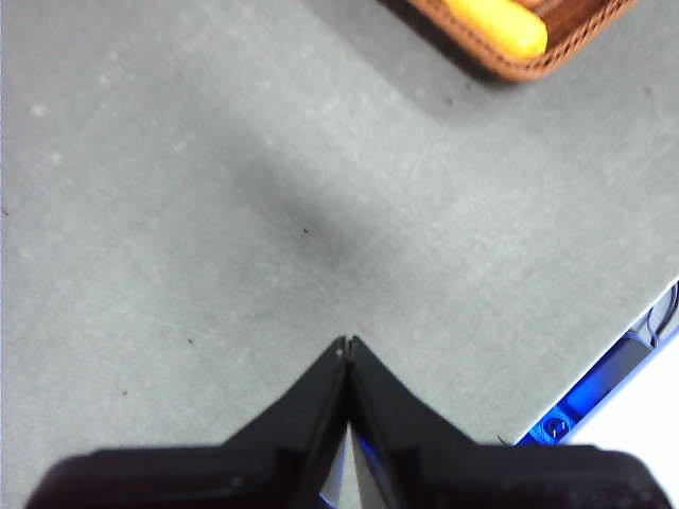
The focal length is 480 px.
the corn at (499, 27) camera depth - 433 mm
pixel (488, 269) camera depth - 419 mm
pixel (353, 245) camera depth - 444 mm
pixel (30, 27) camera depth - 581 mm
pixel (221, 332) camera depth - 440 mm
